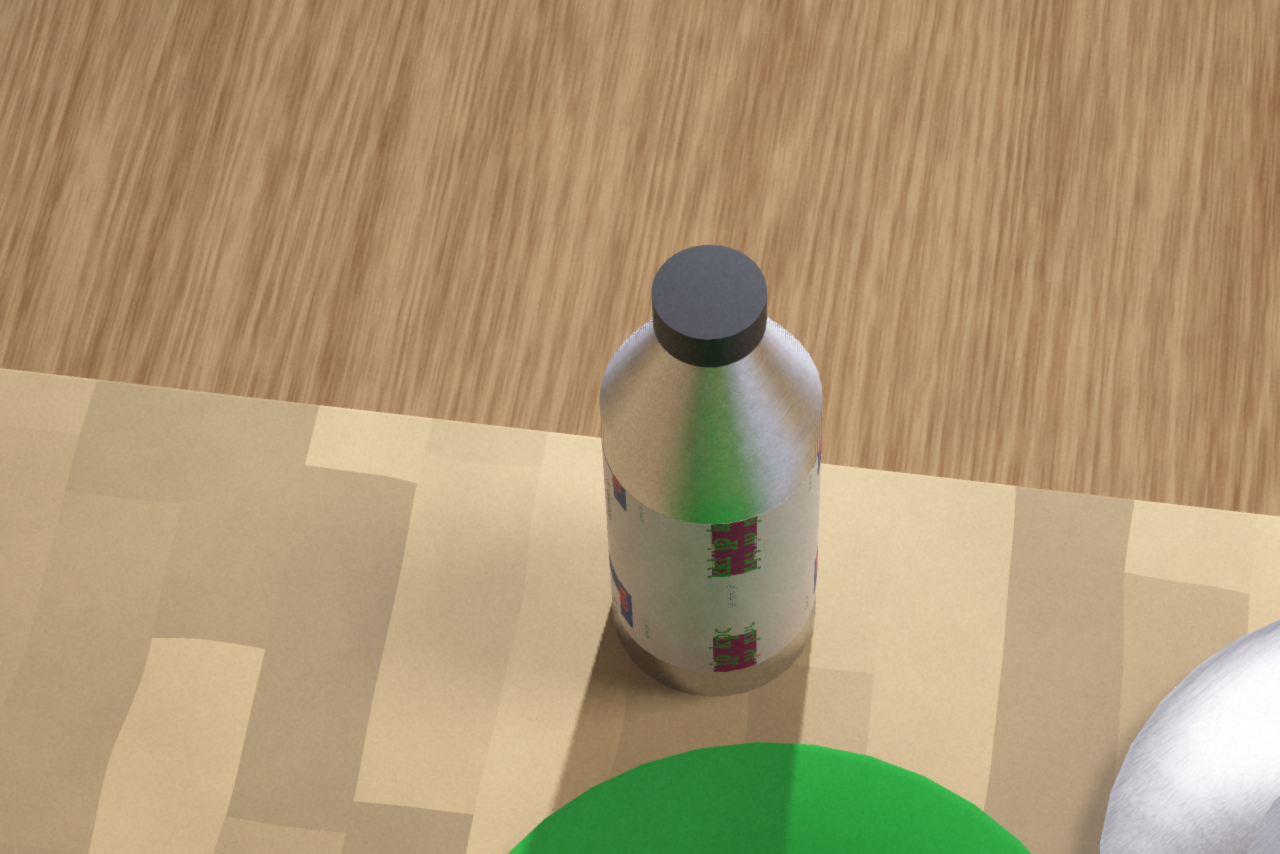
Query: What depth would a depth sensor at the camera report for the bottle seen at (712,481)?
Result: Around 91.5 cm
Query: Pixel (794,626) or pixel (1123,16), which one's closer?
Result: Pixel (794,626)
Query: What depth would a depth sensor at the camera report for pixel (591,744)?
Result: Around 100.5 cm
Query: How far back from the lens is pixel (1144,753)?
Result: Around 98.1 cm
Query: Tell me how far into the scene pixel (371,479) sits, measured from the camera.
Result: Around 105.6 cm
